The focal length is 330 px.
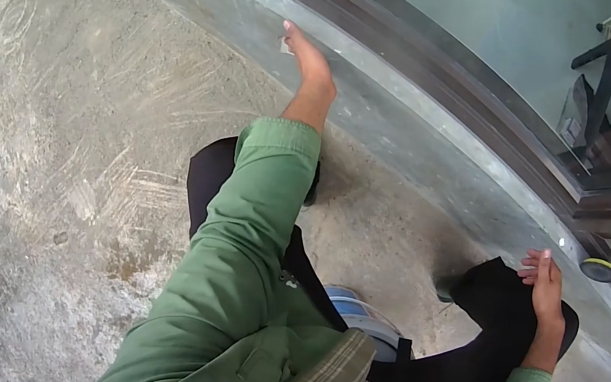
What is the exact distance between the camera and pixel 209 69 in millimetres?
963

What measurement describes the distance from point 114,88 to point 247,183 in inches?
34.06

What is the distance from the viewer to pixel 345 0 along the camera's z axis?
44.6 centimetres

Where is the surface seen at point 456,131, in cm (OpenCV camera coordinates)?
(25.1, -9.3, 50.8)

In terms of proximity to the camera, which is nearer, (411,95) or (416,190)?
(411,95)

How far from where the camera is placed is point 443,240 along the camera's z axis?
0.960 meters

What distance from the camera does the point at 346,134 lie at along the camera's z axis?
941 mm

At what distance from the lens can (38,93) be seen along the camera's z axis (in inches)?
36.37

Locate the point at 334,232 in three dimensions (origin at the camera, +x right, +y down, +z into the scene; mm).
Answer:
(83, 118, 950)

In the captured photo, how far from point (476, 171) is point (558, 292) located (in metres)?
0.274

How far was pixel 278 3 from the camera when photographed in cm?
50.8

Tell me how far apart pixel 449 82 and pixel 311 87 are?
0.213 metres

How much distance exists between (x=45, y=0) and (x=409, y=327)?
1.900 metres

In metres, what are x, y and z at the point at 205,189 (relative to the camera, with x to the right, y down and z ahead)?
(-0.138, -0.001, 0.448)

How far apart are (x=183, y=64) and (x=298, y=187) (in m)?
0.771

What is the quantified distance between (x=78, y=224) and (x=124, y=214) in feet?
0.613

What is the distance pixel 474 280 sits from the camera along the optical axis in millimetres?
796

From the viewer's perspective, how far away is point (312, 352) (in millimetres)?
284

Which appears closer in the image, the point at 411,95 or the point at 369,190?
the point at 411,95

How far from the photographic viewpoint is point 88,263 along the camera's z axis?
91.6 cm
